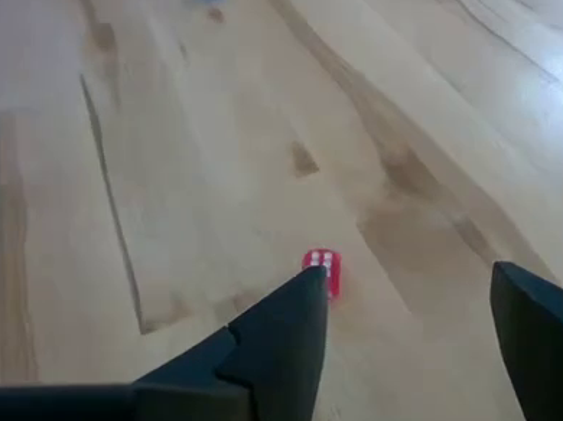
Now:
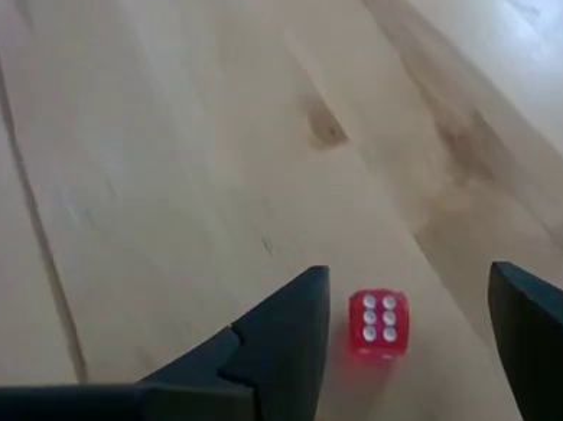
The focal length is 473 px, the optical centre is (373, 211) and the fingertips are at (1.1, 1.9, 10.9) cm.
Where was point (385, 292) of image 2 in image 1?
[327, 250]
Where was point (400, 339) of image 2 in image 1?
[333, 280]
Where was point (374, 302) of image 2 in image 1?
[318, 255]
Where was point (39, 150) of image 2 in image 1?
[122, 182]
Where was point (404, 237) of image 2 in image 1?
[351, 227]
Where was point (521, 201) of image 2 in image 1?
[438, 206]
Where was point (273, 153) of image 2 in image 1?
[267, 178]
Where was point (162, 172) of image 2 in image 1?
[196, 191]
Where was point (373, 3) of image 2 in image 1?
[346, 85]
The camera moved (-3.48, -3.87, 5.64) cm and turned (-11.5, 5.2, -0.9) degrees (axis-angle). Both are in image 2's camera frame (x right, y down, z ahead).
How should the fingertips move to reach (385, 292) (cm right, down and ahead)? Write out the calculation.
Same point in image 1: (327, 250)
Lens distortion: small
Corrected for the turn = (327, 250) rotated by (11.5, -5.2, 0.9) degrees = (283, 153)
Parallax in y = 153 - 292 = -139 px
Pixels from centre = 153 - 211 = -58 px
Depth = (focal length * move down - pixels from centre * move ahead) / parallax = (473 * (-3.87) - (-58) * 5.64) / (-139) = (-1830.51 - (-327.12)) / (-139) = -1503.39 / (-139) = 10.8 cm
Right of the camera = (x - centre x) * depth / focal length = (385 - 373) * 10.8 / 473 = 0.3 cm
Down from the camera = (y - centre y) * depth / focal length = (292 - 211) * 10.8 / 473 = 1.8 cm
Offset = (right, down, depth) - fingertips = (0.3, 1.8, 10.8) - (1.1, 1.9, 10.9) = (-0.8, -0.1, -0.1) cm
If I closed now, would that point be between the fingertips? yes
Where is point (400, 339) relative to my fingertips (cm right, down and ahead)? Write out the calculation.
Same point in image 1: (333, 280)
Lens distortion: small
Corrected for the turn = (333, 280) rotated by (11.5, -5.2, 0.9) degrees = (289, 184)
Parallax in y = 184 - 339 = -155 px
Pixels from centre = 184 - 211 = -27 px
Depth = (focal length * move down - pixels from centre * move ahead) / parallax = (473 * (-3.87) - (-27) * 5.64) / (-155) = (-1830.51 - (-152.28)) / (-155) = -1678.23 / (-155) = 10.8 cm
Right of the camera = (x - centre x) * depth / focal length = (400 - 373) * 10.8 / 473 = 0.6 cm
Down from the camera = (y - centre y) * depth / focal length = (339 - 211) * 10.8 / 473 = 2.9 cm
Offset = (right, down, depth) - fingertips = (0.6, 2.9, 10.8) - (1.1, 1.9, 10.9) = (-0.5, 1.0, -0.1) cm
If I closed now, would that point be between the fingertips? yes
